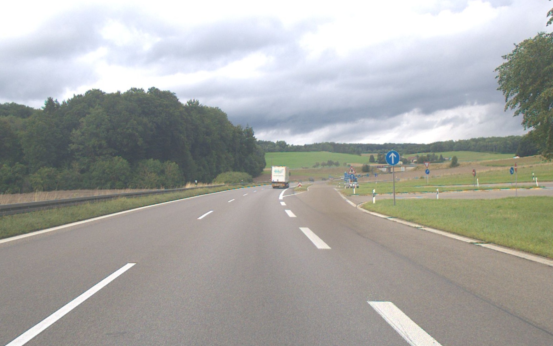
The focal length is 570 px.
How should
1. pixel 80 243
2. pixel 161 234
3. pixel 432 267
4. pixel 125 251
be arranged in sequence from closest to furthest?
pixel 432 267
pixel 125 251
pixel 80 243
pixel 161 234

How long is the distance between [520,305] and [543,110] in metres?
17.3

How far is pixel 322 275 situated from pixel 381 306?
2.33 meters

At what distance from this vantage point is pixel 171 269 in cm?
967

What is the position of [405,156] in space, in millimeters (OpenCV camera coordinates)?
(6750, -804, 30054)

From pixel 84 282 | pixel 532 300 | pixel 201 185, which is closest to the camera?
pixel 532 300

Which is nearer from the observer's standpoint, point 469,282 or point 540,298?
point 540,298

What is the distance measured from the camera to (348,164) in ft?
253

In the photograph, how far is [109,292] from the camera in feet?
24.8

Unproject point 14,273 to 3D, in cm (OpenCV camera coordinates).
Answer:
(-411, 150, 887)

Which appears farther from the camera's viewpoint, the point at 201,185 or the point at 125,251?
the point at 201,185

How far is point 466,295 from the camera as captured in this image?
7.86 meters

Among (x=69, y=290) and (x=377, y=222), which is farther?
(x=377, y=222)

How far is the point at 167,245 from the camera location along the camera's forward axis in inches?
516

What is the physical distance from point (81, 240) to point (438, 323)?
9917mm

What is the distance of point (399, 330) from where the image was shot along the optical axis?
19.5 feet

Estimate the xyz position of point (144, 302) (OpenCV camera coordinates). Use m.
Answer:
(-1.63, 1.53, 7.02)

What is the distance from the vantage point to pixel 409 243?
558 inches

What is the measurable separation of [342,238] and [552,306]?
840 cm

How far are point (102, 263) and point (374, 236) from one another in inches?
321

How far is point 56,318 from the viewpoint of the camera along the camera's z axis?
20.2ft

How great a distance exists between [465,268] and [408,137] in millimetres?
20577

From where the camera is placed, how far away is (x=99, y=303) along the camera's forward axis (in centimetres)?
686
